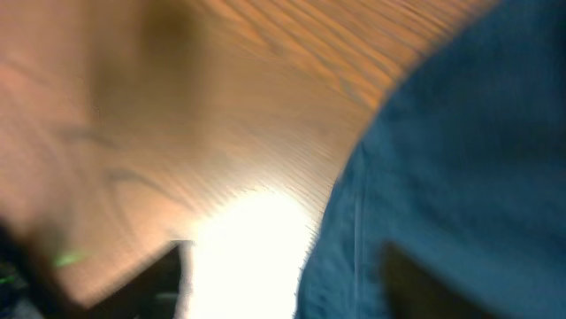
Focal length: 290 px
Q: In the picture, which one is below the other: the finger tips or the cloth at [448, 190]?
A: The finger tips.
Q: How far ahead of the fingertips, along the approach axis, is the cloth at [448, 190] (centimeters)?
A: 12.6 cm.
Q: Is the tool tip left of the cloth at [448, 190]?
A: Yes.
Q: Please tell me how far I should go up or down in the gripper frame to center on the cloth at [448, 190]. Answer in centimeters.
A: Down: 4.7 cm.
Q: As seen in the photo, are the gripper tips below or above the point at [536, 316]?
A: Above.
